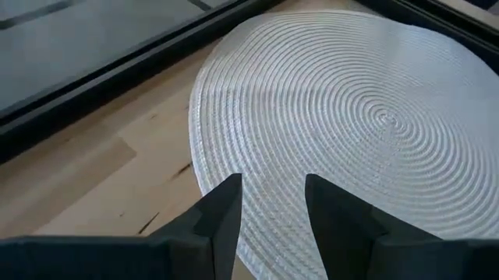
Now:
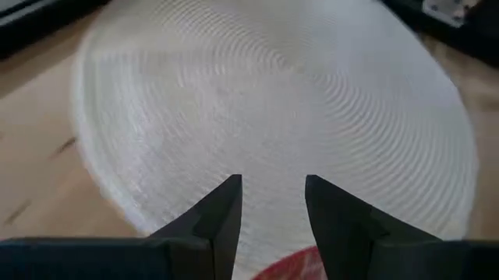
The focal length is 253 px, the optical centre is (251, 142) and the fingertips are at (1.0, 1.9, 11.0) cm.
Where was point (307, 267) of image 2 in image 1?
out of view
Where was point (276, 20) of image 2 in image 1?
[369, 67]
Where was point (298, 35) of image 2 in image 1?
[390, 84]
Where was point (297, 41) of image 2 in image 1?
[389, 90]
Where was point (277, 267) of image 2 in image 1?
out of view
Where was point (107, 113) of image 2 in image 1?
[215, 144]
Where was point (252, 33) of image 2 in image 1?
[347, 78]
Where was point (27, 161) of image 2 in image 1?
[153, 179]
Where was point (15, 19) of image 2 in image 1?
[147, 57]
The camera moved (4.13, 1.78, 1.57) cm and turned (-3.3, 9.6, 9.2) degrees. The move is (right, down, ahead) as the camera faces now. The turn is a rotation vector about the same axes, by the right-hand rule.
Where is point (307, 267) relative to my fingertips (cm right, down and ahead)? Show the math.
Match in image 1: out of view, so can't triangulate
Estimated depth: about 13.8 cm
Right of the camera = (x - centre x) * depth / focal length = (307 - 251) * 13.8 / 253 = 3.1 cm
Down from the camera = (y - centre y) * depth / focal length = (267 - 142) * 13.8 / 253 = 6.8 cm
From the fingertips = (right, down, depth) - fingertips = (3.1, 6.8, 13.8) - (1.0, 1.9, 11.0) = (2.1, 4.9, 2.8) cm
Between the fingers? no
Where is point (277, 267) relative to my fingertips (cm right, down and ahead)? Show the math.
Match in image 1: out of view, so can't triangulate
Estimated depth: about 13.9 cm
Right of the camera = (x - centre x) * depth / focal length = (277 - 251) * 13.9 / 253 = 1.4 cm
Down from the camera = (y - centre y) * depth / focal length = (267 - 142) * 13.9 / 253 = 6.9 cm
From the fingertips = (right, down, depth) - fingertips = (1.4, 6.9, 13.9) - (1.0, 1.9, 11.0) = (0.4, 5.0, 2.9) cm
Between the fingers? no
